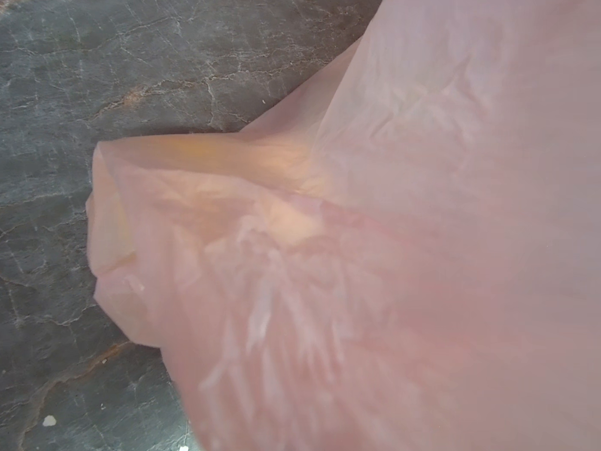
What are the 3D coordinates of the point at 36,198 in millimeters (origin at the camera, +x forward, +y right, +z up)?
(195, -182, 18)

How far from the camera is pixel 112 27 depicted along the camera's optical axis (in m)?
0.24

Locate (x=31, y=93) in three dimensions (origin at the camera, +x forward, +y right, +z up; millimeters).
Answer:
(209, -201, 92)

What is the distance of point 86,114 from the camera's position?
0.22 metres

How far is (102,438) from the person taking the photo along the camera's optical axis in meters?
0.18

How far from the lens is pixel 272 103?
0.27 meters

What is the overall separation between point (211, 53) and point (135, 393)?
0.26 metres

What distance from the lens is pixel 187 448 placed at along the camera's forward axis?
18.9 cm

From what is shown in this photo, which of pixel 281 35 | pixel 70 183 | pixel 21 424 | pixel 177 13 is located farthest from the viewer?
pixel 281 35

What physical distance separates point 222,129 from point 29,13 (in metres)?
0.17

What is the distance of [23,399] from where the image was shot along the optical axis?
170 mm

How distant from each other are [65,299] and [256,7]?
0.29 meters

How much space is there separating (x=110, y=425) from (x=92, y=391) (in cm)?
2.3

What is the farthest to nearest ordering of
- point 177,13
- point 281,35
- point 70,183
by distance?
point 281,35 → point 177,13 → point 70,183

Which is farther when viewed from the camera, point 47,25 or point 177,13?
point 177,13

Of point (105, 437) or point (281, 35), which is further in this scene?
point (281, 35)

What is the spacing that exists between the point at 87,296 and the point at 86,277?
12 millimetres

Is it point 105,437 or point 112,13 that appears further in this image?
point 112,13

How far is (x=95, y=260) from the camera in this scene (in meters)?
0.19

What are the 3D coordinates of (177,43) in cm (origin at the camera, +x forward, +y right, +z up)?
(25.5, -11.0, 15.3)

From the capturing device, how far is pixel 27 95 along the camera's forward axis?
0.684 ft

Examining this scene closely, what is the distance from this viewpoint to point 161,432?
187mm

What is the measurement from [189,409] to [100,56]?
0.26 m
